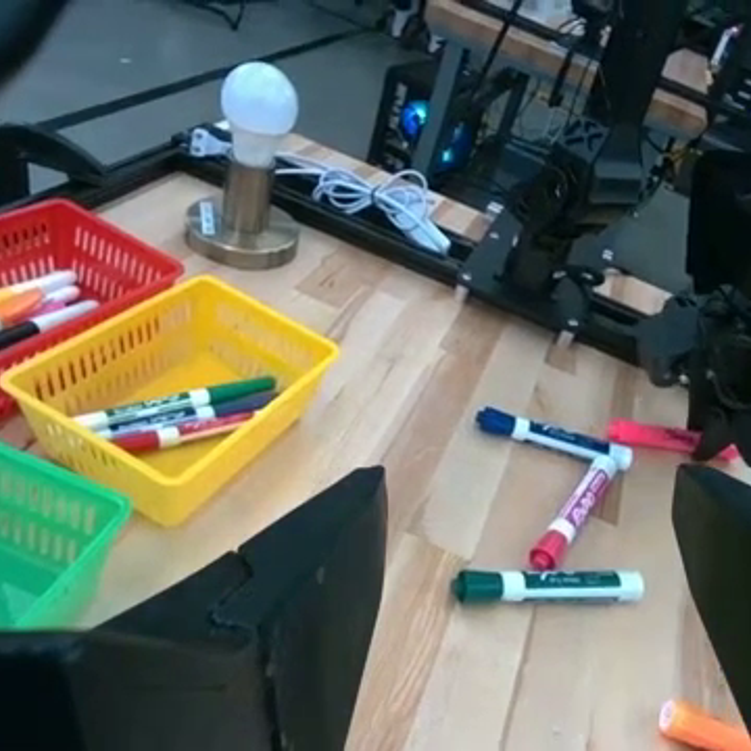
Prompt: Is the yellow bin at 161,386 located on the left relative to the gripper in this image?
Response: Yes

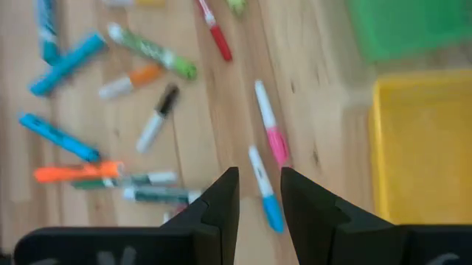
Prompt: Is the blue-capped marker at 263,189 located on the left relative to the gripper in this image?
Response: No

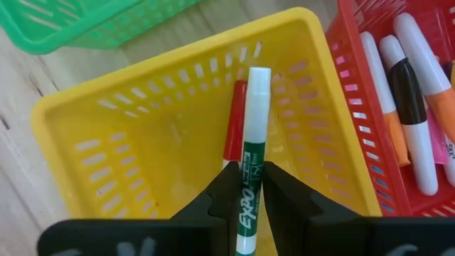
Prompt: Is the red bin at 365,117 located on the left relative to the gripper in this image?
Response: No

